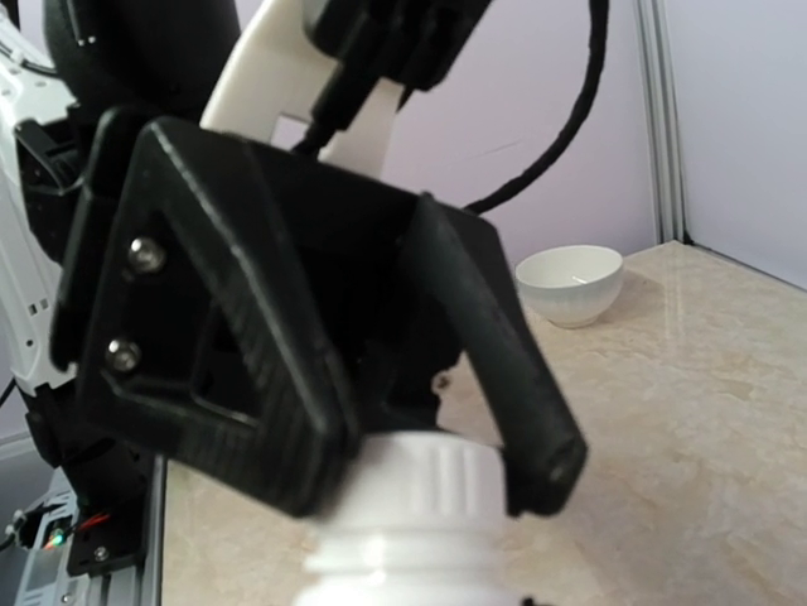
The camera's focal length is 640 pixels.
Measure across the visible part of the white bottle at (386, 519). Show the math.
Physical span ≈ 2.6 cm
Endpoints: (319, 519), (505, 519)
Apparent span = 505 - 319 = 186 px
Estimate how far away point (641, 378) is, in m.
0.58
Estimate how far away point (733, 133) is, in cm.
74.2
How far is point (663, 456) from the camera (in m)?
0.48
